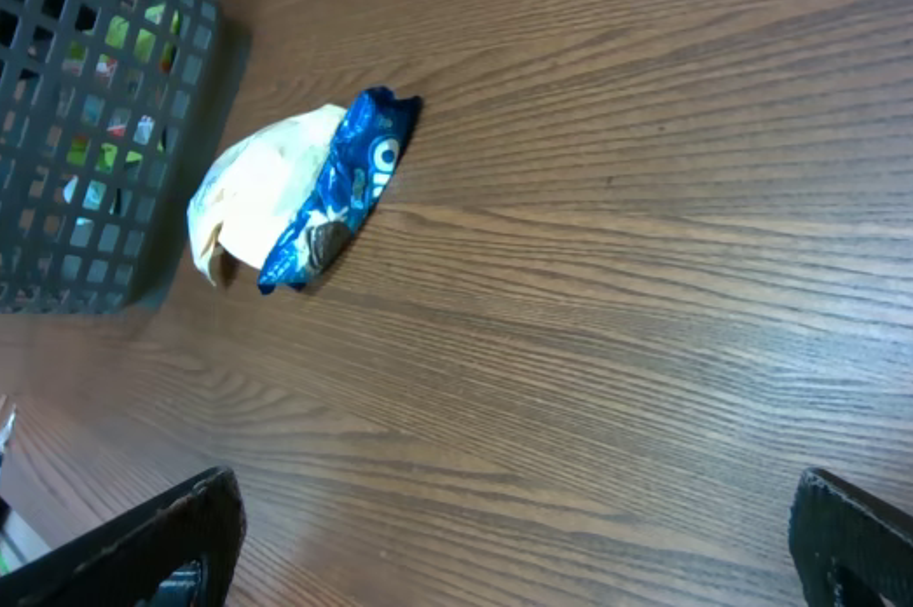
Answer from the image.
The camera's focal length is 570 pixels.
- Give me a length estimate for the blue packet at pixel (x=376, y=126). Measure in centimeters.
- About 16.7 centimetres, I think.
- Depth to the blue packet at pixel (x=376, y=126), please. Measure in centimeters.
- Roughly 41.6 centimetres from the viewpoint.
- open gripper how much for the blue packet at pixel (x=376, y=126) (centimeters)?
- It's about 4.5 centimetres across.
